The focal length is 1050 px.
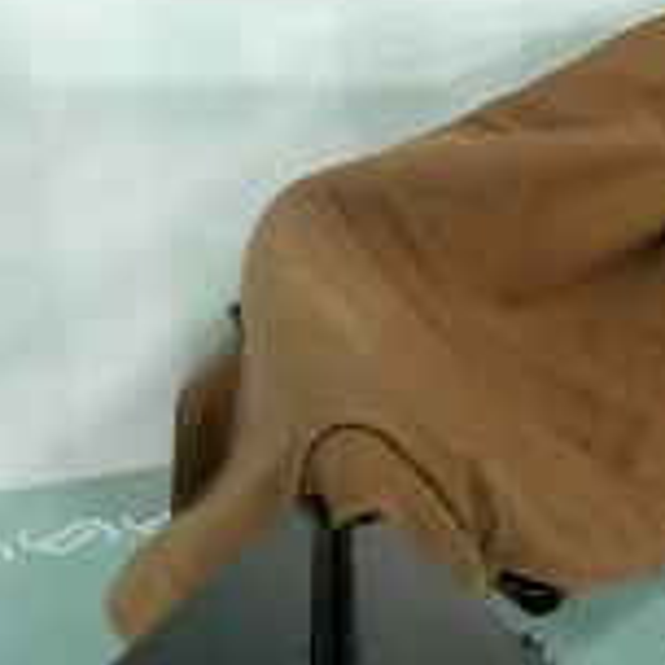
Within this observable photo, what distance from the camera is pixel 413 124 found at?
41.2 centimetres

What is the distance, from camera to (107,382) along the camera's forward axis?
360 millimetres

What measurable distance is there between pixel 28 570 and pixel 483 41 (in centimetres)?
26.7

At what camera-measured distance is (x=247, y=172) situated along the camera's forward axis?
38.7 centimetres

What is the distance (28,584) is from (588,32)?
312mm

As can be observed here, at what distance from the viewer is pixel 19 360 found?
0.351m

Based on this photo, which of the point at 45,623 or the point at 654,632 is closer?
the point at 45,623

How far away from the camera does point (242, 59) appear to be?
39.3 centimetres

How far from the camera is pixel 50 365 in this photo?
1.162 ft

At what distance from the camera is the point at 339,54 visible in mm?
406

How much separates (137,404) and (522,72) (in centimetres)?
20.7

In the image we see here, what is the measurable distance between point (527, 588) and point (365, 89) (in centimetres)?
20.0

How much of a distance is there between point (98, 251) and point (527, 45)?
19.7 centimetres

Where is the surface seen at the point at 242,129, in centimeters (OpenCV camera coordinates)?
(-3.3, -7.5, 38.9)

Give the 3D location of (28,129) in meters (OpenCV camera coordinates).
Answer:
(-0.104, -0.070, 0.364)

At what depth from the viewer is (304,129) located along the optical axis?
15.62 inches

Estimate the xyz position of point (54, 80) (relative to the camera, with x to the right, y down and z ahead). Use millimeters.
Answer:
(-96, -87, 369)

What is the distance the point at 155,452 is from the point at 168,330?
4.3 centimetres

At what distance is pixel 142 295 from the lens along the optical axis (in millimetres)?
368

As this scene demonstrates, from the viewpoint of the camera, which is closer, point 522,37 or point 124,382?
point 124,382

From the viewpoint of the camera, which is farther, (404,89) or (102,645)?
(404,89)
